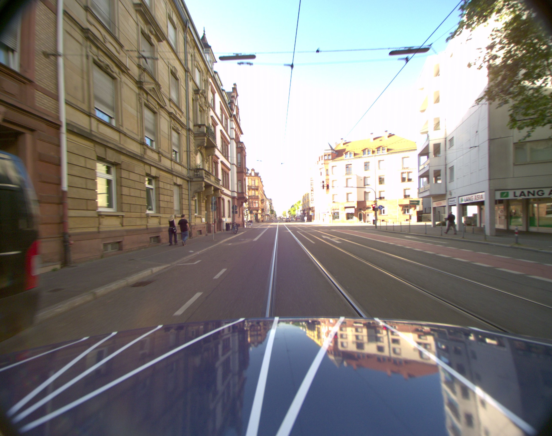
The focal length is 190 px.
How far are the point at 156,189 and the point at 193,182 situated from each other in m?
3.99

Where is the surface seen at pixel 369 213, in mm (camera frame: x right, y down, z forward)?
(21767, -1535, 45729)

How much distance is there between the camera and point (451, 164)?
750 inches

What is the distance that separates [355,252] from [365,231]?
14618 mm

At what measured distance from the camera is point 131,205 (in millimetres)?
9079

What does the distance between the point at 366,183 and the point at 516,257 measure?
135ft

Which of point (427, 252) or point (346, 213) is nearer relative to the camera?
point (427, 252)

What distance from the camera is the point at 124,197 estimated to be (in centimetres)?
869

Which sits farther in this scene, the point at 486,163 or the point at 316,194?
the point at 316,194

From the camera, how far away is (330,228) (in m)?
26.2

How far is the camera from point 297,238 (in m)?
15.2

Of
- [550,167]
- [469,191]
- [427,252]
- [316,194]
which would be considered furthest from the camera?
[316,194]

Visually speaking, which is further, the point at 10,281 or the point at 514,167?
the point at 514,167

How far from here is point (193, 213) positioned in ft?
49.9

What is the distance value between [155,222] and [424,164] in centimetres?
2749

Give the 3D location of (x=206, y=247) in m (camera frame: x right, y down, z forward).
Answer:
(-4.18, 1.64, 11.52)

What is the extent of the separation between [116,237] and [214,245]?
5.29 meters

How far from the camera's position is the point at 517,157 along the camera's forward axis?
1315 cm

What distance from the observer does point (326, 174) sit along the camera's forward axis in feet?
161

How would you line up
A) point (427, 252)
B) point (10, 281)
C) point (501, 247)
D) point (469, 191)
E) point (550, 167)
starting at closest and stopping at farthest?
point (10, 281) → point (427, 252) → point (501, 247) → point (550, 167) → point (469, 191)

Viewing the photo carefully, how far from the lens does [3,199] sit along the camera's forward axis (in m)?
2.09

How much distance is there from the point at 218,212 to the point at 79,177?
15.4 metres

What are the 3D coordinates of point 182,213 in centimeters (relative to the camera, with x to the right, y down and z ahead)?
(-674, -47, 1385)
